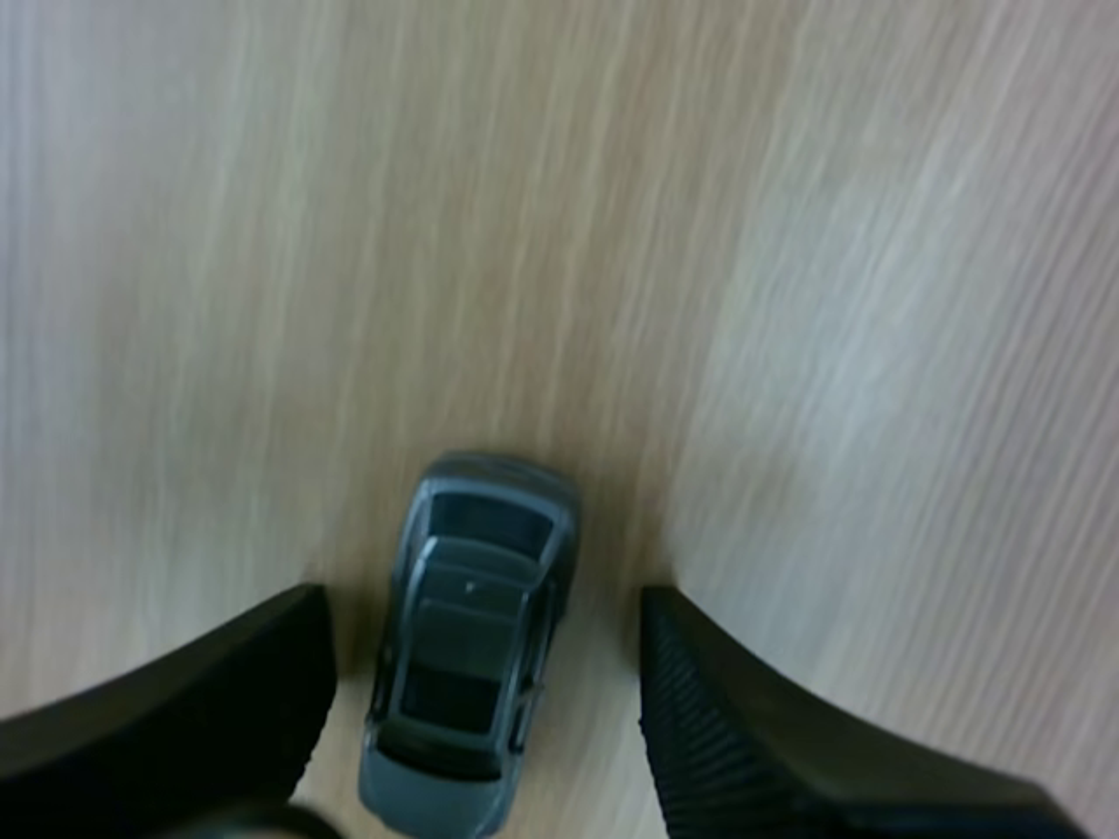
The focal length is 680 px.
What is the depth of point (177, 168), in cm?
8.8
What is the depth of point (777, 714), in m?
0.07
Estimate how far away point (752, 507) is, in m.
0.10
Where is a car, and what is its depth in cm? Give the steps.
Pixel: (483, 568)
Edges: (386, 629), (542, 666)
Span in the image = sqrt((542 - 386)**2 + (666 - 629)**2) = 160 px
Actual span ~ 2.4 cm
Distance from the camera = focal length * actual span / span in the image = 680 * 2.4 / 160 = 10.2 cm
